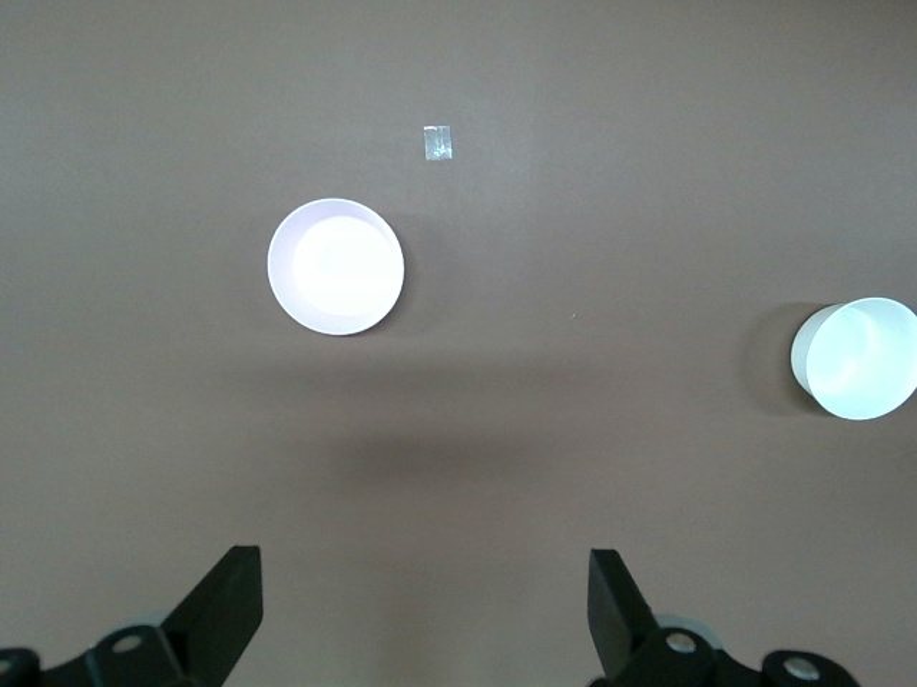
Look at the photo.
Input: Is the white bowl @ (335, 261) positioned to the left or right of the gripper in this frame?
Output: From what I can see, left.
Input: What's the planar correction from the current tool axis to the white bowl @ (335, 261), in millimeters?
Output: Shift 111 mm left and 114 mm up.
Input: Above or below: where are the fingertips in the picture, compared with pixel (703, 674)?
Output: In the picture, the fingertips are above pixel (703, 674).
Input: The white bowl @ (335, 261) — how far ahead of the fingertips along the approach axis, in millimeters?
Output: Around 376 mm to go.
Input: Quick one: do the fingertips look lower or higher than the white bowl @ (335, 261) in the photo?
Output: In the photo, the fingertips appear lower than the white bowl @ (335, 261).
